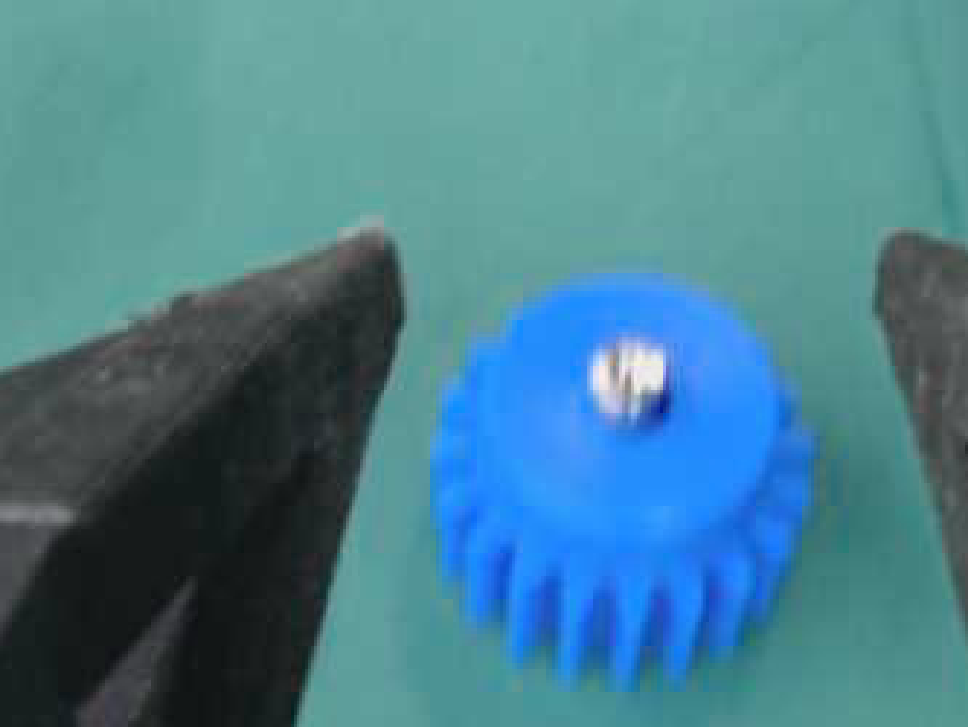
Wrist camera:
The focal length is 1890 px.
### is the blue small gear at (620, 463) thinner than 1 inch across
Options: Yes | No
No

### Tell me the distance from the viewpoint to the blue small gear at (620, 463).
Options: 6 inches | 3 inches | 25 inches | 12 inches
12 inches

